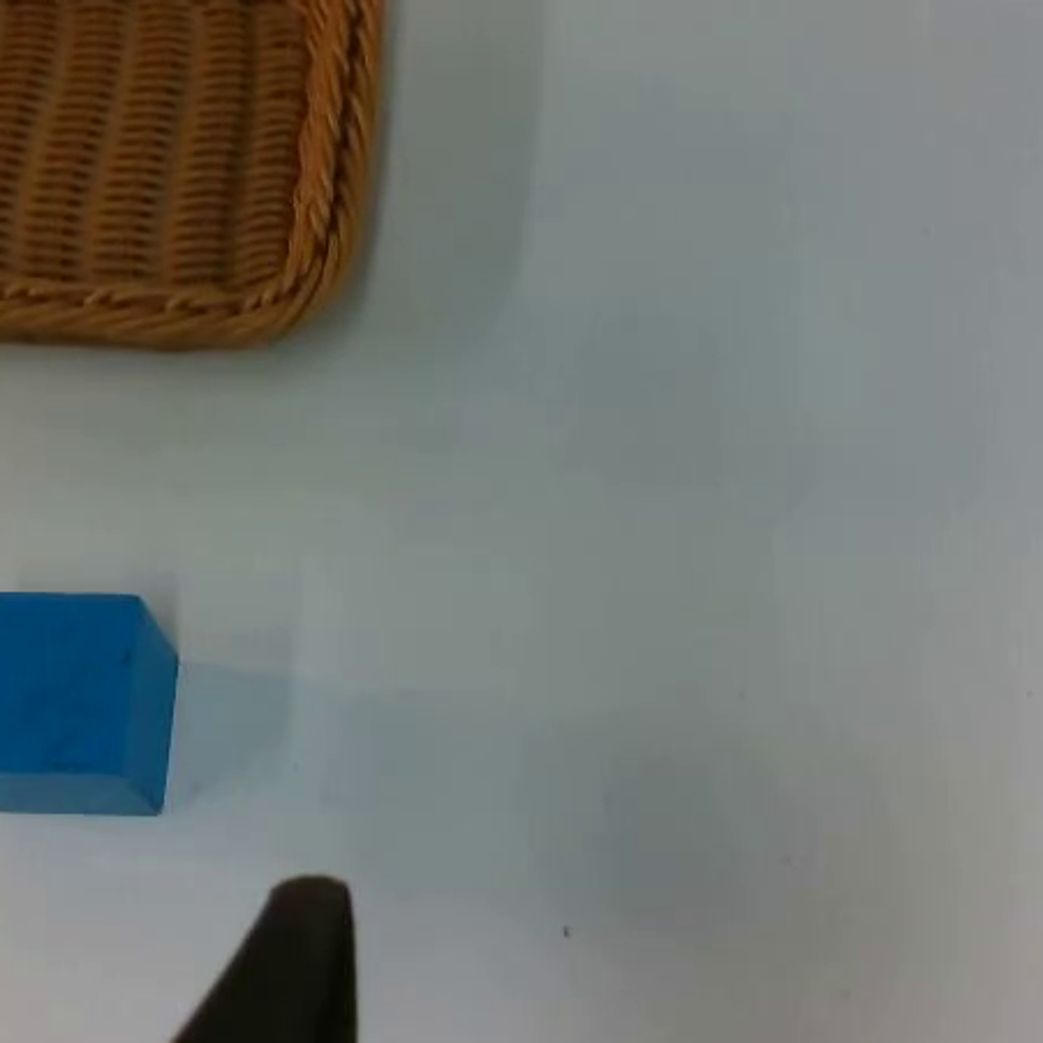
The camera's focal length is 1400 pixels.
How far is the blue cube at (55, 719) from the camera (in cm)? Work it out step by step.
Actual span ~ 6.2 cm
Edges: (53, 813), (58, 596)
Apparent span = sqrt((58 - 53)**2 + (813 - 596)**2) = 217 px
Depth = focal length * actual span / apparent span = 1400 * 6.2 / 217 = 40.0 cm
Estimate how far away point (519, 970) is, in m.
0.381
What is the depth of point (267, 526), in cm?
43.7
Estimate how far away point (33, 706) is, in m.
0.365
